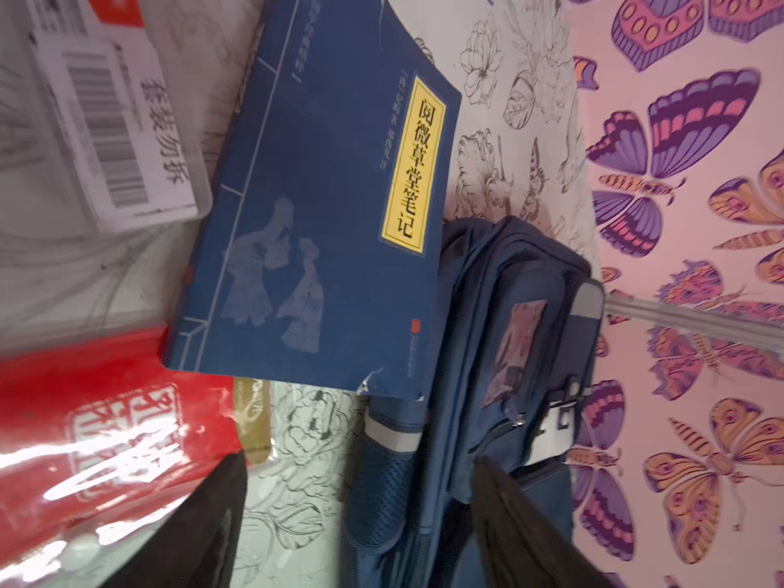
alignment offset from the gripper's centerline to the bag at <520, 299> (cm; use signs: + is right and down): 12, 3
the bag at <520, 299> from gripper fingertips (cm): 20
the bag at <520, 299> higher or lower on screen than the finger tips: higher
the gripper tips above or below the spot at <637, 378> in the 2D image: below
